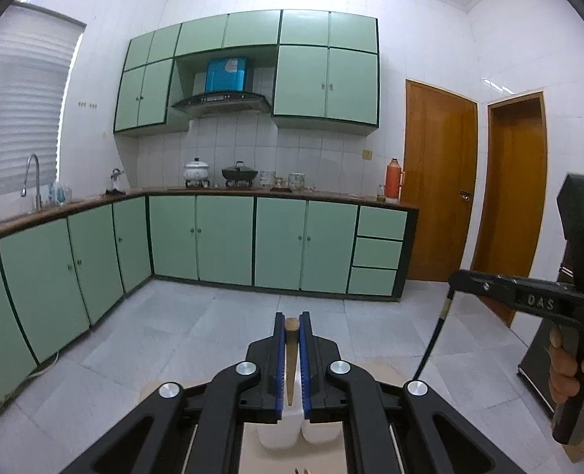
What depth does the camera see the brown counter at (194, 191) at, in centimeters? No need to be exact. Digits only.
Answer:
174
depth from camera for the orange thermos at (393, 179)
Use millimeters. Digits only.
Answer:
1775
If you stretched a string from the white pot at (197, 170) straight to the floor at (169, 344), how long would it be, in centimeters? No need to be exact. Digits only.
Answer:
136
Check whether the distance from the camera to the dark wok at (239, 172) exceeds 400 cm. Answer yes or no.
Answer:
no
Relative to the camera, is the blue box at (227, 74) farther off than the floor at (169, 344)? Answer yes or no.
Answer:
yes
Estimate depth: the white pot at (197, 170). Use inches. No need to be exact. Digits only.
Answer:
75
